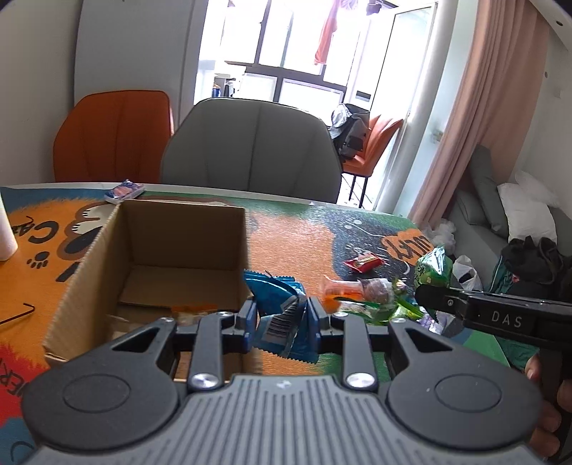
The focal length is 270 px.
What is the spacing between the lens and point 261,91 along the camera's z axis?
9.125 feet

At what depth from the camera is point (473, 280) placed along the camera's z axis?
1.353 m

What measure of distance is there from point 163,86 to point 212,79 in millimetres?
436

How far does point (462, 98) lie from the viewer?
1307 mm

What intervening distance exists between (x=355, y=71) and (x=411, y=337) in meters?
3.295

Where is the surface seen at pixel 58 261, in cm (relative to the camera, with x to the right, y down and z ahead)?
(-33.0, 3.1, 28.6)

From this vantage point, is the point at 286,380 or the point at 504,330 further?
the point at 504,330

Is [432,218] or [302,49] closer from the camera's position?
[432,218]

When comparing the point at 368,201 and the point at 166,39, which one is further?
the point at 368,201

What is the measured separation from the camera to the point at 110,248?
241mm

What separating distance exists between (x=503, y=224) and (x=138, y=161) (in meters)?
2.176

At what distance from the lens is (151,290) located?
28.8 cm

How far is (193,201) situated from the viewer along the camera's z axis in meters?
0.481

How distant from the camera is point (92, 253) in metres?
0.201

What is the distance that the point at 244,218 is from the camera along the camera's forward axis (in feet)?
0.962

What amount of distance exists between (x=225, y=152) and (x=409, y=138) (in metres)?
1.520

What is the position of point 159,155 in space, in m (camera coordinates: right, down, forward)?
(-0.382, -0.258, 0.728)

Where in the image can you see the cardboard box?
(150,250)

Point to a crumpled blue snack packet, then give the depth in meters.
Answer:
[277, 311], 0.141 meters
